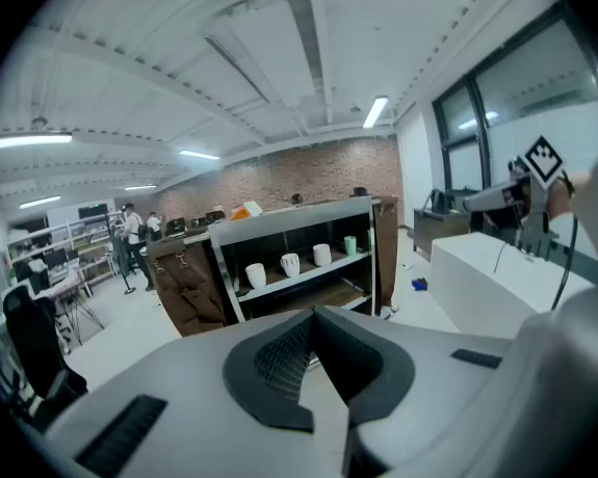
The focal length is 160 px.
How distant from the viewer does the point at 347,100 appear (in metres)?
2.260

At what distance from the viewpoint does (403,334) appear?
65 millimetres

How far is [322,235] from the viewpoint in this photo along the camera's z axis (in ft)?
3.927

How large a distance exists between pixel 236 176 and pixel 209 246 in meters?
4.301

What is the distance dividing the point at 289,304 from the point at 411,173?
12.463ft

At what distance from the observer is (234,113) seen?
7.728 ft

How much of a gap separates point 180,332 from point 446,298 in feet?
6.238

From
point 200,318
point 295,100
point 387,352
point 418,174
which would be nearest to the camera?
point 387,352

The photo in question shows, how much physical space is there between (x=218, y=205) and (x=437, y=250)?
5152 mm

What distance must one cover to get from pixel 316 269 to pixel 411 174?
368.2 centimetres

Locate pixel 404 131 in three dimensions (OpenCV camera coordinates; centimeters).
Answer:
(242.2, -252.9, 275.2)

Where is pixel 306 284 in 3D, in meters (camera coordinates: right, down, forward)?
(0.053, 0.343, 1.162)

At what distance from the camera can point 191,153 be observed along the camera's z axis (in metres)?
2.714

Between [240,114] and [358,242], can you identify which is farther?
[240,114]

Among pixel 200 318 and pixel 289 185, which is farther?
pixel 289 185

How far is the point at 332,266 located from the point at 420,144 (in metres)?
3.356

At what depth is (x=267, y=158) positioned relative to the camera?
12.965 feet

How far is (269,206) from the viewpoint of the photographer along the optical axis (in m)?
4.265

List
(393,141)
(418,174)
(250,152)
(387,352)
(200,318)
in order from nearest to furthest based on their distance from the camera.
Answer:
1. (387,352)
2. (200,318)
3. (418,174)
4. (393,141)
5. (250,152)

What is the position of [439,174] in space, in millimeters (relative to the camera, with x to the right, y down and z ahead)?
(2562, -1192, 2116)

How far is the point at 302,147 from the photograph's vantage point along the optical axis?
372.7cm

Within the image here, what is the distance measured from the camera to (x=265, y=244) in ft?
3.436

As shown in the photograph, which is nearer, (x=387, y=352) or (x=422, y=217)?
(x=387, y=352)
